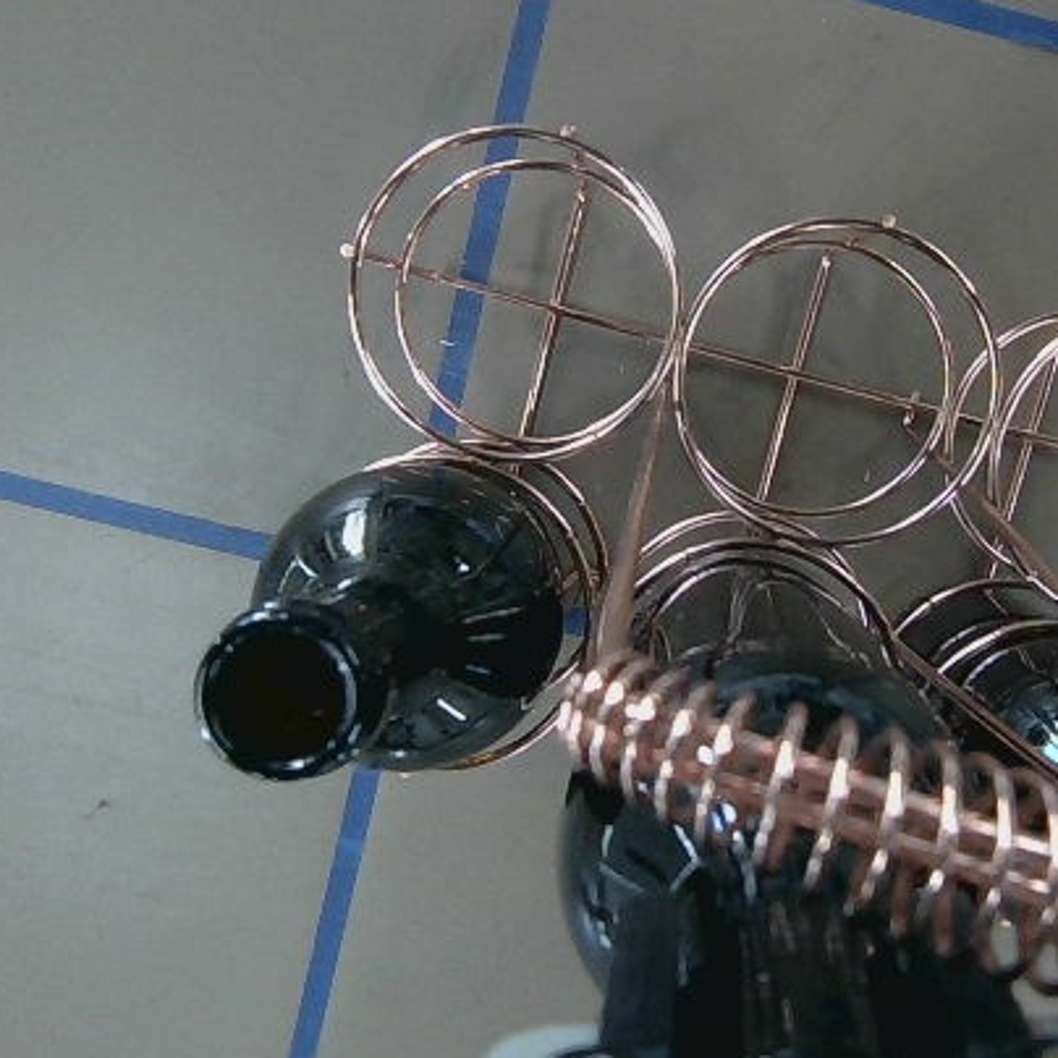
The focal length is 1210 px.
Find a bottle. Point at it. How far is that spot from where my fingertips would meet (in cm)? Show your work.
Where the fingertips would meet: at (794, 968), depth ≈ 16.0 cm
Bottle: at (396, 645), depth ≈ 20.2 cm
Ahead = object depth - fingertip depth = 20.2 - 16.0 = 4.2 cm
Right of the fingertips ≈ -6.4 cm
Down from the fingertips ≈ -3.8 cm
Straight-line distance = √(ahead² + right² + down²) = √(4.2² + (-6.4)² + (-3.8)²) = 8.5 cm
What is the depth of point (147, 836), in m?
0.451
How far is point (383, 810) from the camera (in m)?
0.451
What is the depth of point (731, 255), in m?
0.422
